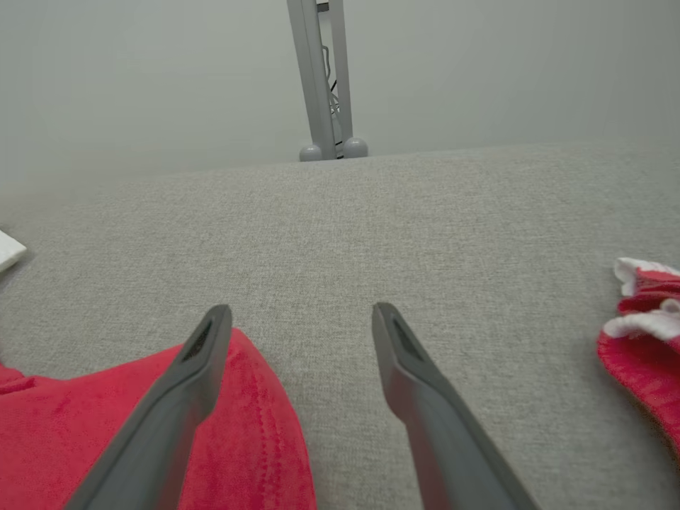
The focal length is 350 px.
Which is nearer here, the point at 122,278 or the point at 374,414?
the point at 374,414

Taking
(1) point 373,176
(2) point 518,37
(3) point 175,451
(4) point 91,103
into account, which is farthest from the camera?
(4) point 91,103

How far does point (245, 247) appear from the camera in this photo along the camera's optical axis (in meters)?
0.216

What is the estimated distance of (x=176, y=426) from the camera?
63mm

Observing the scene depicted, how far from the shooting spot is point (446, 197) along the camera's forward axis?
0.242 m

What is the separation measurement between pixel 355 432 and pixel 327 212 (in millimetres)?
146

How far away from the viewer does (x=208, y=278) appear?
198 mm

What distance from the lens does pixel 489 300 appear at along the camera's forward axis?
171mm

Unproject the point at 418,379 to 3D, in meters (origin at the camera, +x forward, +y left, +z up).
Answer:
(0.077, -0.017, -0.027)

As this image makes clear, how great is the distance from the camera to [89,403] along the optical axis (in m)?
0.133

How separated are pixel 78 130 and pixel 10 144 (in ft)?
0.562

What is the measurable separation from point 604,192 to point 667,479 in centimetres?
17.0

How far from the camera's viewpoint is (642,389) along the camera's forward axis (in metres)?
0.119

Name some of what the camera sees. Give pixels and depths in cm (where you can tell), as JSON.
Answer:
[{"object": "grey post", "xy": [312, 79], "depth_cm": 53.1}, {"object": "red hem", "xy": [255, 397]}]

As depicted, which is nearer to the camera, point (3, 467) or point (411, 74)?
point (3, 467)

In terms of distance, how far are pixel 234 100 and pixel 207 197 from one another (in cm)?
34.3

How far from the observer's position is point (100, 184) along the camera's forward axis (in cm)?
33.1

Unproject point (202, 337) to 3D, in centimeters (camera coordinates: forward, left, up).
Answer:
(8.8, 3.7, -2.2)
